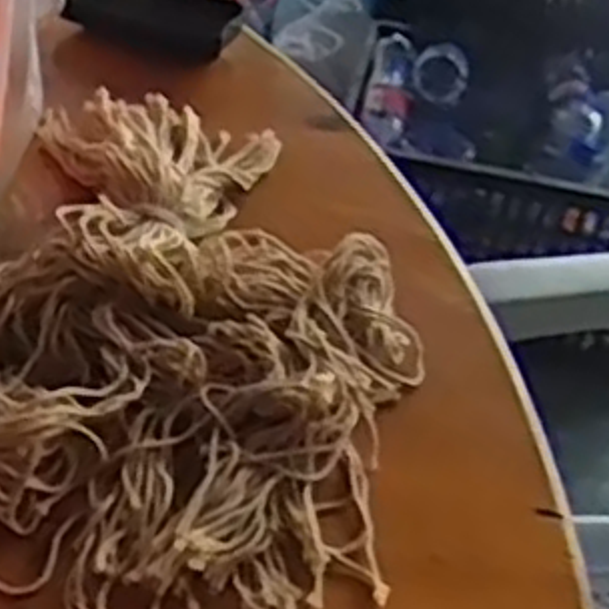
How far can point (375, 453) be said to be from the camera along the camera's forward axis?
18.61 inches

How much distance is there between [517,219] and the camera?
5.231ft

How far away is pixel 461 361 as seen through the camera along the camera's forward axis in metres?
0.525

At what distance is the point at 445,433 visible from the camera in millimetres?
492

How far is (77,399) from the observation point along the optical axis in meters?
0.444

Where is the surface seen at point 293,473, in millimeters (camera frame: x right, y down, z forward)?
(-5, 62, 451)

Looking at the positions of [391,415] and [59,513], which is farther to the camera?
[391,415]

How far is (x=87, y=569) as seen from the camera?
41.0cm

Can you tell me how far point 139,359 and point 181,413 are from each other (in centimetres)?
2.7

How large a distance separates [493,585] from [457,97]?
123.7 centimetres

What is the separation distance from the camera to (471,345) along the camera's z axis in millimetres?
535

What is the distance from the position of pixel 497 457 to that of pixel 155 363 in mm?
140

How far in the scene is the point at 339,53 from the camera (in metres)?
1.695

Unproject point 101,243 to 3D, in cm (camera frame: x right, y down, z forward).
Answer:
(-8.4, -2.5, 49.4)

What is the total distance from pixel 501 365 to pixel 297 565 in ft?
0.482

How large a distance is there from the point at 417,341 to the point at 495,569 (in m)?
0.109

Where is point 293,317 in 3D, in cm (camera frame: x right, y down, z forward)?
(-0.5, 0.5, 50.4)

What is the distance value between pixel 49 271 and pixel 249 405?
0.104 meters

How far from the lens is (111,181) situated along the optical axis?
54.0 centimetres
